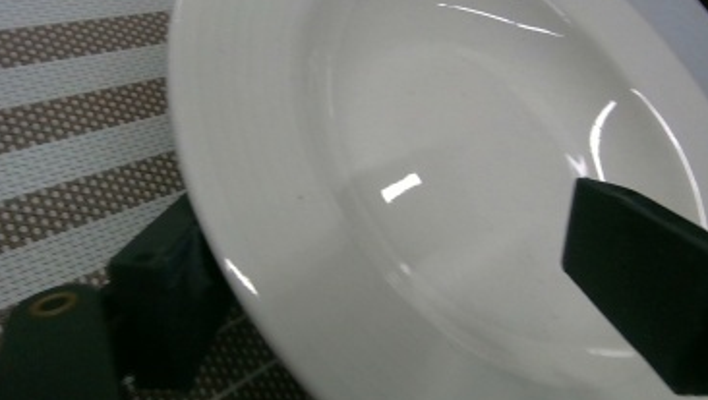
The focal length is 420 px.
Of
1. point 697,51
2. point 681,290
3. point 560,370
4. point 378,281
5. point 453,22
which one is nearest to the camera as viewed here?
point 681,290

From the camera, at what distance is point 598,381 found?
4.36 inches

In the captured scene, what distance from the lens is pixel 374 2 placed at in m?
0.141

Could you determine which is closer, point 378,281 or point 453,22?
point 378,281

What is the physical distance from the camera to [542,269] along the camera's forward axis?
0.458 ft

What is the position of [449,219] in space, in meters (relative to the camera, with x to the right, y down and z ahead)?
(0.031, 0.006, 0.134)

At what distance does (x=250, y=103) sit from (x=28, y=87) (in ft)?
0.201

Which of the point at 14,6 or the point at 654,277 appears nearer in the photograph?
the point at 654,277

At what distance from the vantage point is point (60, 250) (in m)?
0.095

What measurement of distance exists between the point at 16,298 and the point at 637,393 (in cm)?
15.1

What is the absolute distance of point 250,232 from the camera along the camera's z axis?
7.7cm

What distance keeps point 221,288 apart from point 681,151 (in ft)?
0.600

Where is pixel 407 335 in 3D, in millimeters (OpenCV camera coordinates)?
(11, 28, 87)

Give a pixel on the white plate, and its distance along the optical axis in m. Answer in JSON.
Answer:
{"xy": [455, 157], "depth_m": 0.146}

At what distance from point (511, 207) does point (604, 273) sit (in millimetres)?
63

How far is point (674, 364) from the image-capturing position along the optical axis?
0.230 ft

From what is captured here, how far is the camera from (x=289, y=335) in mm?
71

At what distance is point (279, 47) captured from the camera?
10.5cm
